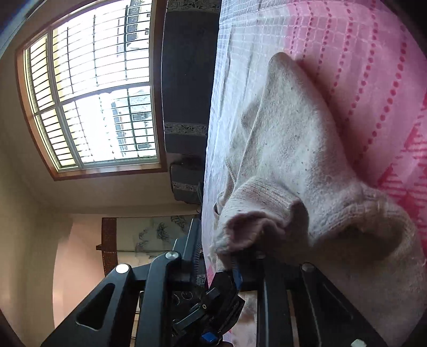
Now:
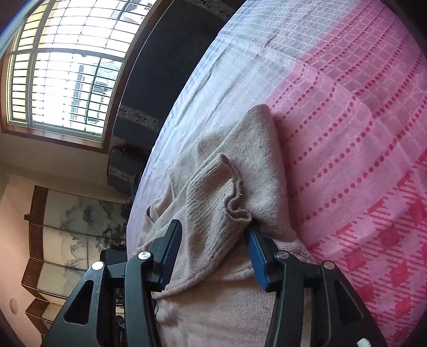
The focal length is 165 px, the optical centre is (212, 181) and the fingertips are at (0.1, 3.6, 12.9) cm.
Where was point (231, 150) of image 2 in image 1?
[269, 108]
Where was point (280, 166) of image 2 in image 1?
[318, 97]
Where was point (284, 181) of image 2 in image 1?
[328, 111]
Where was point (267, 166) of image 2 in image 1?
[305, 102]
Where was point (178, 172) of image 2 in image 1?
[233, 156]
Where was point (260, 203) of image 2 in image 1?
[309, 144]
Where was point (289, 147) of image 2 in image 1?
[321, 79]
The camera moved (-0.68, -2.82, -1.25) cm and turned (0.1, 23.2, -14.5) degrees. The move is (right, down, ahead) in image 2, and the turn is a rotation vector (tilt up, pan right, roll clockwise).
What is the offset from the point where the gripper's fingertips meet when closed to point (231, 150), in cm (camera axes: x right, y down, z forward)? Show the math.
In image 1: (269, 108)
Lens distortion: too large to triangulate
Depth ≈ 15.3 cm
Right of the camera = (x − centre x) × depth / focal length = (231 − 212) × 15.3 / 165 = 1.8 cm
Down from the camera = (y − centre y) × depth / focal length = (150 − 181) × 15.3 / 165 = -2.9 cm
Offset = (right, down, depth) − fingertips = (1.8, -2.9, 15.3) − (0.1, 3.6, 12.9) = (1.7, -6.5, 2.4) cm
If I closed now, would that point be between the fingertips? no
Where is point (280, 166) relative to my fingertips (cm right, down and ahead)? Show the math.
In image 1: (318, 97)
Lens distortion: too large to triangulate
Depth ≈ 11.3 cm
Right of the camera ≈ 4.9 cm
Down from the camera ≈ -1.1 cm
Offset = (right, down, depth) − fingertips = (4.9, -1.1, 11.3) − (0.1, 3.6, 12.9) = (4.8, -4.7, -1.6) cm
If I closed now, would that point be between the fingertips? no
